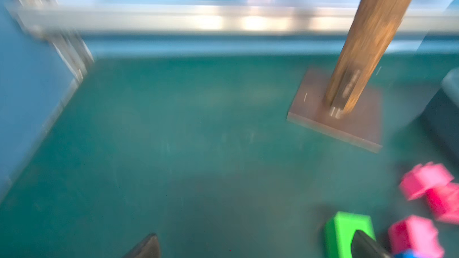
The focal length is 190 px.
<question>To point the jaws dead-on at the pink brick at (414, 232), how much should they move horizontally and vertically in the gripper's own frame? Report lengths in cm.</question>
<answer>Shift 15.1 centimetres to the right and 7.9 centimetres down.</answer>
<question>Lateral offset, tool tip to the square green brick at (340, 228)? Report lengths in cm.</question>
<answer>8.1 centimetres to the right.</answer>
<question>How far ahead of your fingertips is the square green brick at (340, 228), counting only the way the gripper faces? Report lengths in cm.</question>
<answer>5.5 centimetres more.</answer>
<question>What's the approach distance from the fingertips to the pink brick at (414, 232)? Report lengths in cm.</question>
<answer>5.4 centimetres.</answer>
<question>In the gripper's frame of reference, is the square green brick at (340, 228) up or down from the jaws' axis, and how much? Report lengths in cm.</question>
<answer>Move 7.4 centimetres down.</answer>
